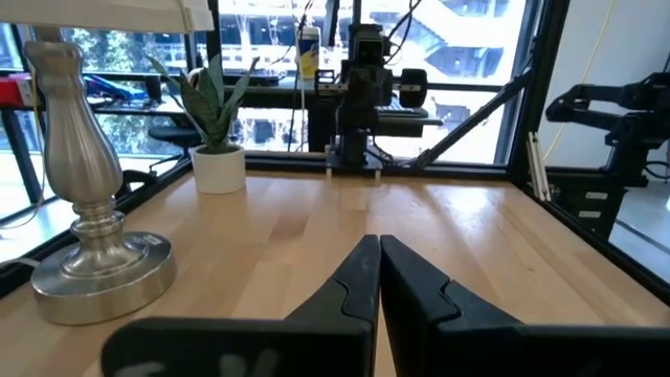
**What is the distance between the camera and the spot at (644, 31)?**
147.6cm

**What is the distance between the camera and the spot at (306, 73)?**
136.2cm

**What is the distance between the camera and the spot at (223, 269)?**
40.6cm

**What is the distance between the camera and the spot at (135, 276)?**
33.3cm

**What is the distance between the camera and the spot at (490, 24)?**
293.5cm

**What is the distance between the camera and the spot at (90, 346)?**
29.2cm

